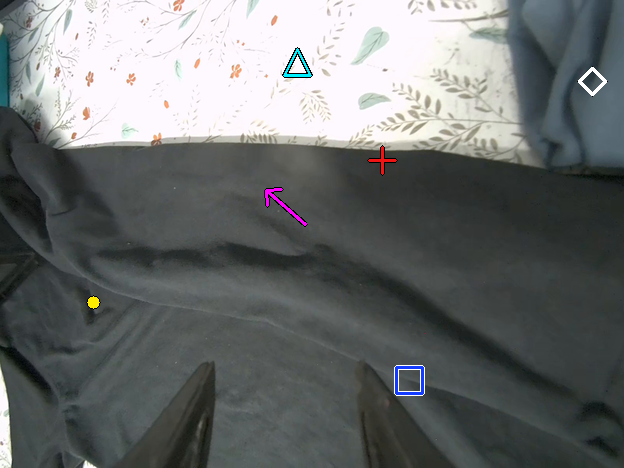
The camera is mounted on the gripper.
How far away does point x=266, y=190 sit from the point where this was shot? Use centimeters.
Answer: 21.2 cm, roughly.
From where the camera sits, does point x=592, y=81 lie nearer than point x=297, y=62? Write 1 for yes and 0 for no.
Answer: 1
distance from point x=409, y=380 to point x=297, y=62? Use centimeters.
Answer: It comes to 23.8 cm.
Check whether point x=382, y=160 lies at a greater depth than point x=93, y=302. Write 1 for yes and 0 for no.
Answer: 0
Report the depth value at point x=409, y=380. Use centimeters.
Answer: Estimated at 18.3 cm.
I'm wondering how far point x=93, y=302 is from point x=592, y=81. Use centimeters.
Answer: ~41.7 cm
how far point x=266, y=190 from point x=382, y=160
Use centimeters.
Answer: 9.1 cm
